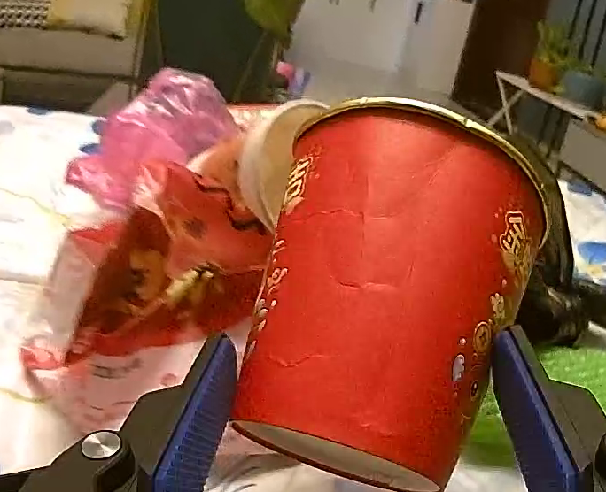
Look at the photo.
**Question:** At which pixel can you see the big red paper cup, and how far away, in centimeters? Not visible? Then just say none.
**Answer:** (391, 282), 10.3 centimetres

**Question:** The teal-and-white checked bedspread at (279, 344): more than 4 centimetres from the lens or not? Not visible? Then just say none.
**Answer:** none

